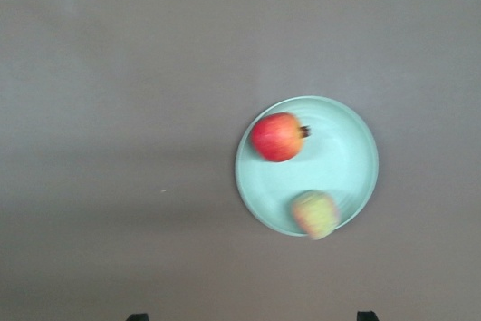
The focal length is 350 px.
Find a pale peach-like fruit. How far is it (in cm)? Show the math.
Pixel: (314, 214)
Opposite edges: (303, 192), (327, 234)
Size in the image = √((327 − 303)² + (234 − 192)²) = 48 px
Actual size ≈ 7.9 cm
Depth = focal length × actual size / size in the image = 350 × 7.9 / 48 = 57.6 cm
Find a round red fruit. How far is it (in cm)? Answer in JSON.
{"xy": [276, 137], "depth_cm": 52.2}
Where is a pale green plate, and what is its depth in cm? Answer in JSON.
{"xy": [351, 159], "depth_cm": 58.1}
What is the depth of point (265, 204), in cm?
58.6
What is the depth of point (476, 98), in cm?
57.4
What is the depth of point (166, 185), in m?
0.586
